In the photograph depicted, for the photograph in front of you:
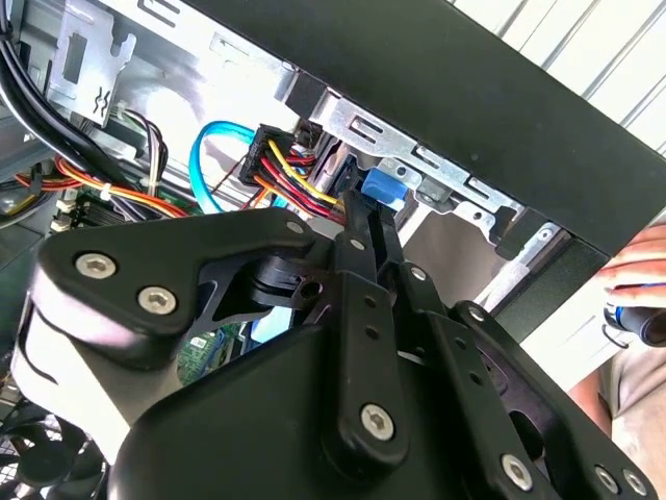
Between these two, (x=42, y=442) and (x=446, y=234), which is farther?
(x=42, y=442)

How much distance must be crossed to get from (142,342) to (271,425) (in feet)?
0.081

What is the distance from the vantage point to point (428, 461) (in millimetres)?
71

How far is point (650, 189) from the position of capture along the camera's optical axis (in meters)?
0.137

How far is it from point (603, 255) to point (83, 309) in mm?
163

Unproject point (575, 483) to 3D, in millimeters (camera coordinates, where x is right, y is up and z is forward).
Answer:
(46, -45, 78)

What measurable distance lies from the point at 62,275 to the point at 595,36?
0.338 m

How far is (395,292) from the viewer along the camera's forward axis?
121 mm

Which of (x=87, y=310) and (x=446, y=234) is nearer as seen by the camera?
(x=87, y=310)

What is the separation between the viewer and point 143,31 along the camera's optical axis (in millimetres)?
270

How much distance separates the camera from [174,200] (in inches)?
12.80

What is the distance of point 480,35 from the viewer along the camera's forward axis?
115 millimetres

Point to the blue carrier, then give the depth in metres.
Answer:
(382, 188), 0.152 metres

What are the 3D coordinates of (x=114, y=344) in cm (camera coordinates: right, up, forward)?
(-3.5, -1.6, 6.7)

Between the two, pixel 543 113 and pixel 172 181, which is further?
pixel 172 181

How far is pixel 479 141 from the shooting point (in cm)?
13.0

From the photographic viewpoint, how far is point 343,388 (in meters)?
0.069

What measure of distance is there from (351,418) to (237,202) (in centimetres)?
28.9
